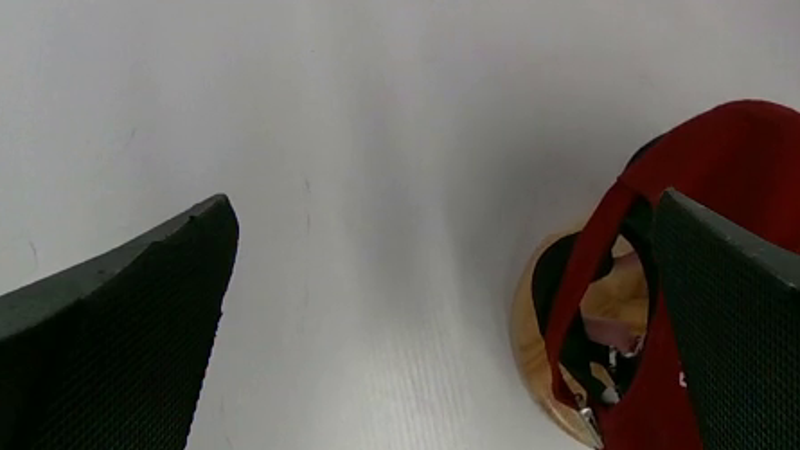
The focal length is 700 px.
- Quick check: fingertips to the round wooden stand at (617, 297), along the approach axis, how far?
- 4.9 cm
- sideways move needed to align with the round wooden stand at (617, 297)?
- Right: 7.2 cm
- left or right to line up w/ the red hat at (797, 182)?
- Right
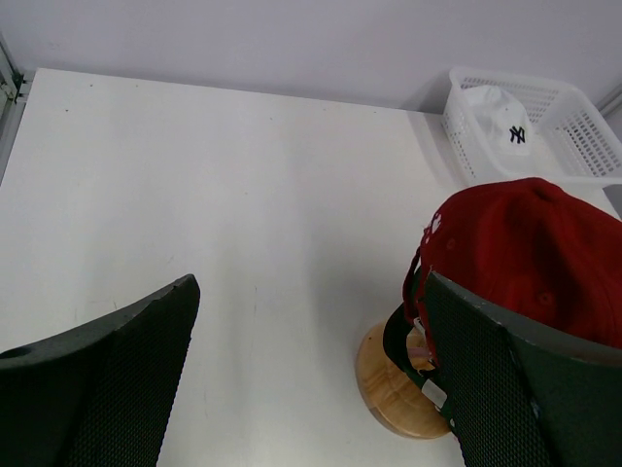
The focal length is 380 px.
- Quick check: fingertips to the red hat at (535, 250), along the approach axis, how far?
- 9.0 cm
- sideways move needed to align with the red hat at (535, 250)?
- Right: 16.8 cm
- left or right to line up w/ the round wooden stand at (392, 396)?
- Right
